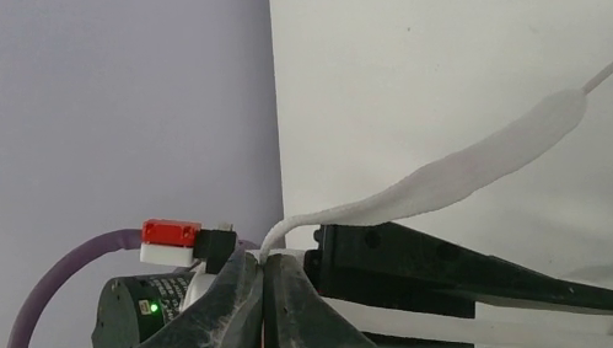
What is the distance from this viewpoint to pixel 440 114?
1.453 ft

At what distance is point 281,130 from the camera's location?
0.739m

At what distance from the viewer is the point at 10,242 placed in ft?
2.209

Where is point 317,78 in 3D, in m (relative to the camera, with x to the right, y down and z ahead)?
(0.011, -0.110, 0.620)

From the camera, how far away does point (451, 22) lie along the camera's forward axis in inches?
16.36

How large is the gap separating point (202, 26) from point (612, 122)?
55.1 cm

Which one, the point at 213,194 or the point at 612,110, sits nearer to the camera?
the point at 612,110

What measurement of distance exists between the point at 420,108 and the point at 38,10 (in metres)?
0.481

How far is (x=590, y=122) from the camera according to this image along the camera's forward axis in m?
0.326

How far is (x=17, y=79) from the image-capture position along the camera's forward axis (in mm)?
639

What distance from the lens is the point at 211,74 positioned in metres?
0.748

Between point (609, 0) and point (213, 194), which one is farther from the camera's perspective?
point (213, 194)

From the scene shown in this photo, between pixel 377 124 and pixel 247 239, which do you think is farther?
pixel 247 239

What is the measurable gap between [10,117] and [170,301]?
528mm

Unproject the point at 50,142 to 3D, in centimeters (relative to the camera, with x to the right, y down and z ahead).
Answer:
(-33.4, -4.2, 67.1)

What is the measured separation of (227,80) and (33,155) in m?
0.281

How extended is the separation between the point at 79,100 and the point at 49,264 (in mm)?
230

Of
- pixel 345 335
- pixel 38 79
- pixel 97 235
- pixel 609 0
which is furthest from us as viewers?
pixel 97 235

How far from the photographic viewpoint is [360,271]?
0.670 ft

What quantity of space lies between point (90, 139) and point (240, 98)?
0.218 meters

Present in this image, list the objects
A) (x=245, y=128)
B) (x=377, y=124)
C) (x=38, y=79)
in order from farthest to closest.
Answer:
(x=245, y=128) > (x=38, y=79) > (x=377, y=124)

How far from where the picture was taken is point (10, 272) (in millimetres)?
681

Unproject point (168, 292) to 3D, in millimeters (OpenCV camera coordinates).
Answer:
(-64, 55, 240)
